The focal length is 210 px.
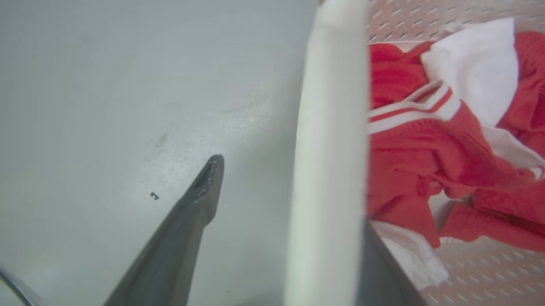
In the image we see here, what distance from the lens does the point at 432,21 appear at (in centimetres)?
18.5
